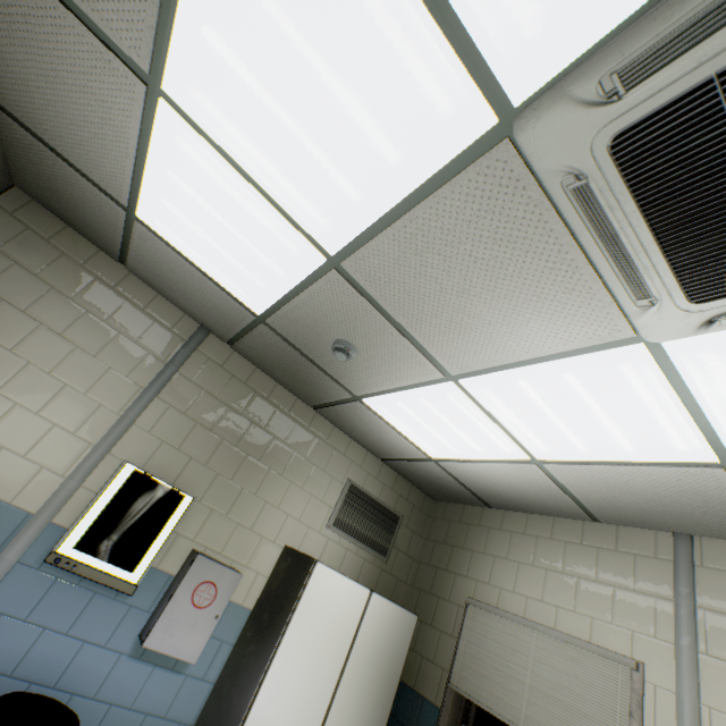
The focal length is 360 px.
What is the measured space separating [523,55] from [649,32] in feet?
0.88

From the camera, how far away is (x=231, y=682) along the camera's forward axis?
2.56 m

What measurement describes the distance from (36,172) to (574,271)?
3183 mm

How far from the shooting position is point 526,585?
10.1ft

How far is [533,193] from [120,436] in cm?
293

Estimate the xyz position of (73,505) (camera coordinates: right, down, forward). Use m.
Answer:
(-1.95, 0.96, 2.44)

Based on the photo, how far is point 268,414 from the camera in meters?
3.36

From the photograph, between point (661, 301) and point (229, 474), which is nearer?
point (661, 301)

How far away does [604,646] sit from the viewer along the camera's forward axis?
8.18 ft

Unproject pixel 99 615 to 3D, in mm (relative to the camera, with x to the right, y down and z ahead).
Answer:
(-1748, 1673, 2406)

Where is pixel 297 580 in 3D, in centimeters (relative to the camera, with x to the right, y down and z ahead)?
(-49, 165, 275)

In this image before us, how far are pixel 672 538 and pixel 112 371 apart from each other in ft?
14.0

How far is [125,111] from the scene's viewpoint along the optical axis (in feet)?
5.39

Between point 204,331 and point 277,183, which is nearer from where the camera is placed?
point 277,183

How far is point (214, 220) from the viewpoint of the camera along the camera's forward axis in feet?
6.50

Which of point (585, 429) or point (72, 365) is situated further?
point (72, 365)

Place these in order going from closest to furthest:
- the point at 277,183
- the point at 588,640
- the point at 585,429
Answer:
1. the point at 277,183
2. the point at 585,429
3. the point at 588,640

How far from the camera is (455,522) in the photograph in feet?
13.1

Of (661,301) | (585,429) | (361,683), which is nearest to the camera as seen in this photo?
(661,301)

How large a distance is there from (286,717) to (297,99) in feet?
11.4

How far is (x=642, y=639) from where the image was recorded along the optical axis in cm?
238

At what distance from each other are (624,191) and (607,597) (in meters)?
2.92

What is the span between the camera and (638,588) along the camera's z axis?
2557mm
